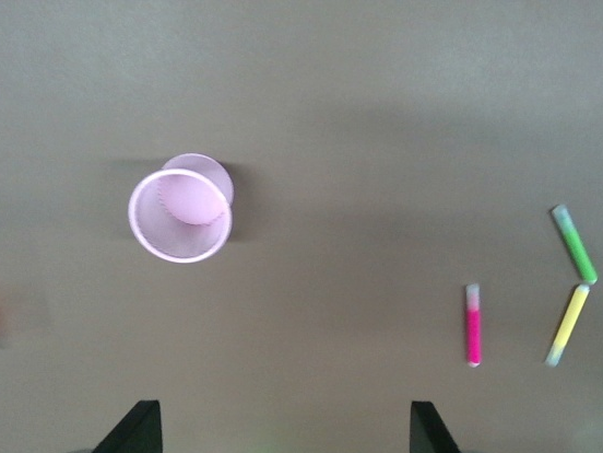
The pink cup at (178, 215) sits 14.3 inches from the gripper's fingertips.
